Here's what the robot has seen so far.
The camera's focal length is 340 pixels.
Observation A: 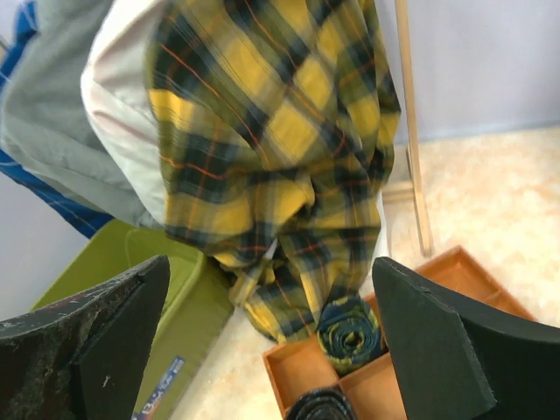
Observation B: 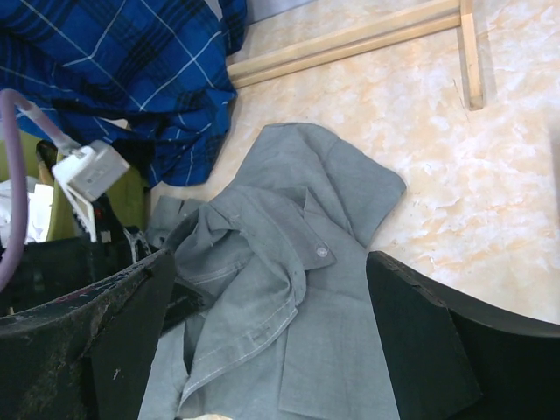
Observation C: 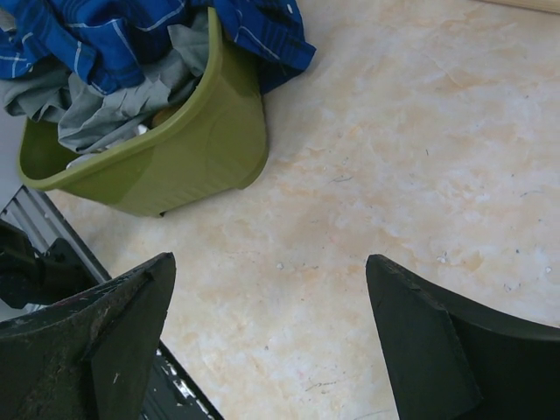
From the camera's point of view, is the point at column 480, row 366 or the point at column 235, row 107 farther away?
The point at column 235, row 107.
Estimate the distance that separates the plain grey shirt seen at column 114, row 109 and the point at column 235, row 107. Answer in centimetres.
Around 12.1 centimetres.
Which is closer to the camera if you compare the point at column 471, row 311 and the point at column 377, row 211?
The point at column 471, row 311.
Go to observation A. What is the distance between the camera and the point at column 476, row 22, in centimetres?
Around 59.0 centimetres.
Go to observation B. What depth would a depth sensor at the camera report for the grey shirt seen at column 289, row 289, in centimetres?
Around 35.1 centimetres.
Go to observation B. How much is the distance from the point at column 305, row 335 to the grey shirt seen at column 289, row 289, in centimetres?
Around 4.8 centimetres.
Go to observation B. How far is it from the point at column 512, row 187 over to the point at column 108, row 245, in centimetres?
Around 37.8 centimetres.
